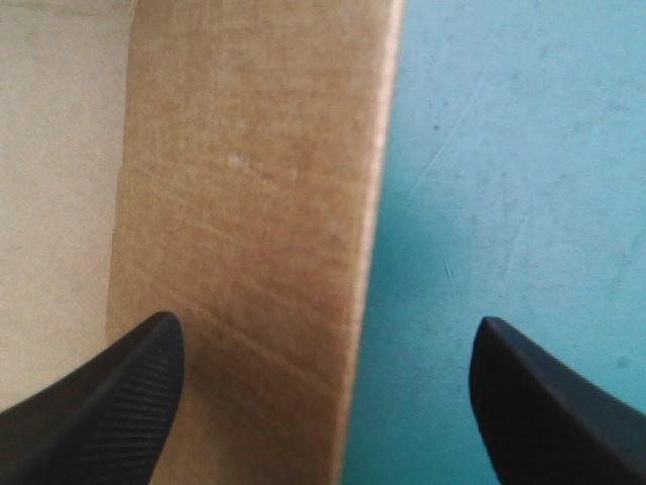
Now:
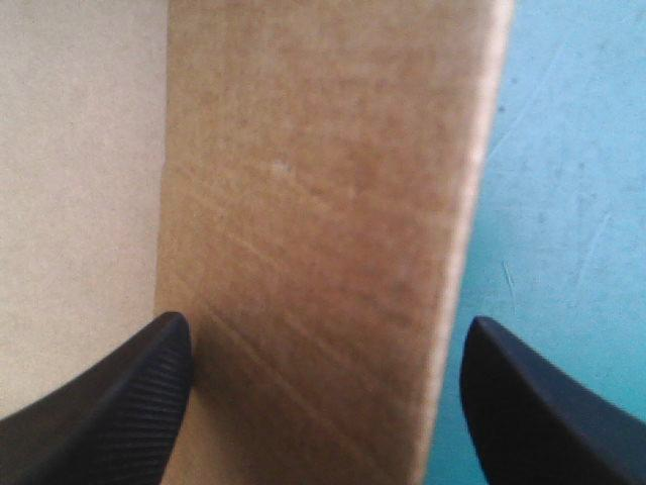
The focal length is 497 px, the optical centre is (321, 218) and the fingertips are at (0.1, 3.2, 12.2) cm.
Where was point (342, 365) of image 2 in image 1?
[289, 308]
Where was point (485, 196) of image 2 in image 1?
[426, 200]
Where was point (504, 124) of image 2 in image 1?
[439, 140]
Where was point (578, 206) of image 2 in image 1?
[503, 209]
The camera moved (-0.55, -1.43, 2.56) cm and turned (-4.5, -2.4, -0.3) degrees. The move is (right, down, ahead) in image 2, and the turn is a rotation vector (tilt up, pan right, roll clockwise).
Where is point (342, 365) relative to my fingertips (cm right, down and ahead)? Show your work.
In image 1: (289, 308)
Lens distortion: small
Without the rotation = (289, 308) rotated by (4.5, 2.4, 0.3) degrees = (310, 268)
Shift in y = 268 - 365 = -97 px
Pixels from centre = 268 - 218 = 50 px
Depth = (focal length * move down - pixels from centre * move ahead) / shift = (497 * (-1.43) - 50 * 2.56) / (-97) = (-710.71 - 128) / (-97) = -838.71 / (-97) = 8.6 cm
Right of the camera = (x - centre x) * depth / focal length = (342 - 321) * 8.6 / 497 = 0.4 cm
Down from the camera = (y - centre y) * depth / focal length = (365 - 218) * 8.6 / 497 = 2.5 cm
From the fingertips = (right, down, depth) - fingertips = (0.4, 2.5, 8.6) - (0.1, 3.2, 12.2) = (0.3, -0.7, -3.6) cm
Between the fingers? no
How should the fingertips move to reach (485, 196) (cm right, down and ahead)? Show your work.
In image 1: (426, 200)
Lens distortion: small
Without the rotation = (426, 200) rotated by (4.5, 2.4, 0.3) degrees = (449, 161)
Shift in x = 449 - 485 = -36 px
Pixels from centre = 449 - 321 = 128 px
Depth = (focal length * move right - pixels from centre * move ahead) / shift = (497 * (-0.55) - 128 * 2.56) / (-36) = (-273.35 - 327.68) / (-36) = -601.03 / (-36) = 16.7 cm
Right of the camera = (x - centre x) * depth / focal length = (485 - 321) * 16.7 / 497 = 5.5 cm
Down from the camera = (y - centre y) * depth / focal length = (196 - 218) * 16.7 / 497 = -0.7 cm
From the fingertips = (right, down, depth) - fingertips = (5.5, -0.7, 16.7) - (0.1, 3.2, 12.2) = (5.4, -3.9, 4.5) cm
Between the fingers? no
